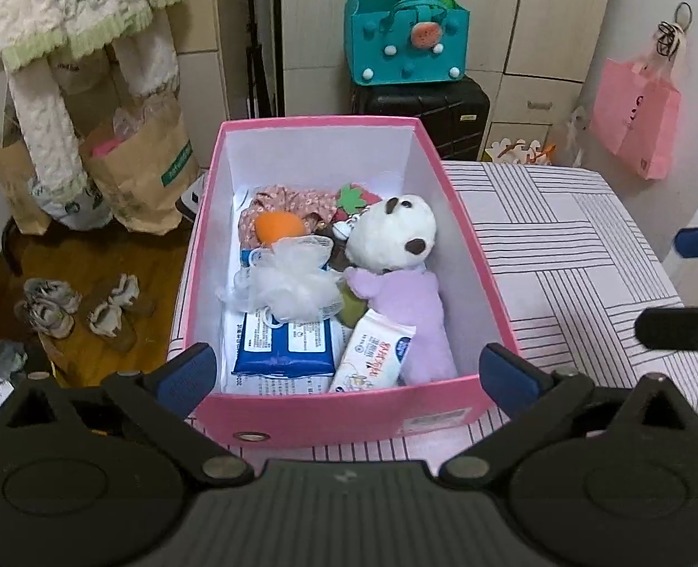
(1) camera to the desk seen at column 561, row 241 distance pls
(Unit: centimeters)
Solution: It's roughly 46.0 centimetres from the lens.
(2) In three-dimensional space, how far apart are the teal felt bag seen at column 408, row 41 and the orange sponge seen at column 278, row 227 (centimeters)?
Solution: About 73.6 centimetres apart.
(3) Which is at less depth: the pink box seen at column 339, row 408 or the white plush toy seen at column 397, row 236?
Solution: The pink box is closer to the camera.
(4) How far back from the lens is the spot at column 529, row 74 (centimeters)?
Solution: It's 112.5 centimetres away.
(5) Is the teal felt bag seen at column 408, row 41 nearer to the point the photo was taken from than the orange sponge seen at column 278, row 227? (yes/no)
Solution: no
